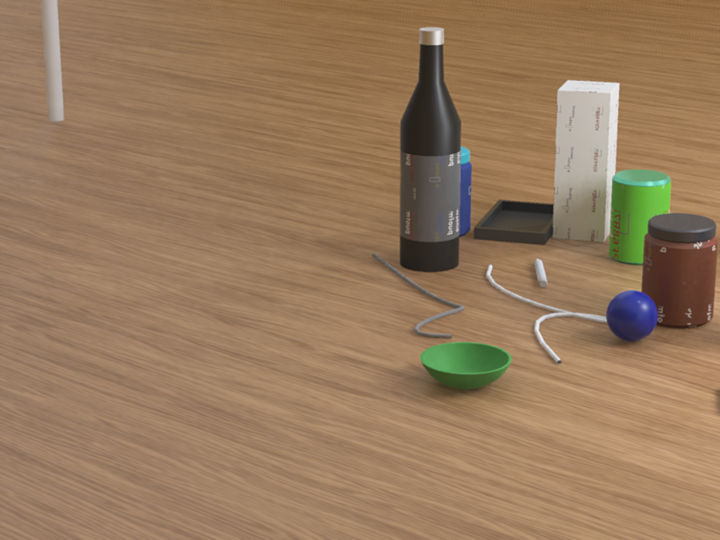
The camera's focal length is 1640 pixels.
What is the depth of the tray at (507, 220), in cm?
224.1
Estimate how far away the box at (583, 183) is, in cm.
219.0
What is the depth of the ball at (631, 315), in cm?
176.9
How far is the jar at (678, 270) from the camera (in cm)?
189.7
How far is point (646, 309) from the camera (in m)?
1.793
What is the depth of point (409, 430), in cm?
158.5
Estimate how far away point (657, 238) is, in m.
1.843
